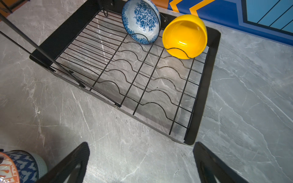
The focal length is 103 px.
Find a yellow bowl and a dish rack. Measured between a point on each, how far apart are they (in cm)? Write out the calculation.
Yellow bowl: at (183, 34), depth ≈ 28.8 cm
Dish rack: at (203, 94), depth ≈ 21.6 cm
Difference across the image ≈ 15.5 cm
Depth difference = 28.8 - 21.6 = 7.2 cm
Distance = sqrt(difference across the image^2 + depth difference^2) = sqrt(15.5^2 + 7.2^2) = 17.1 cm
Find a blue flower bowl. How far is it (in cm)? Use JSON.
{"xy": [142, 22], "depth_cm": 32.7}
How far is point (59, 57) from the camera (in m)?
0.330
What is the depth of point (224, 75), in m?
0.301
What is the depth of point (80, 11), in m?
0.319
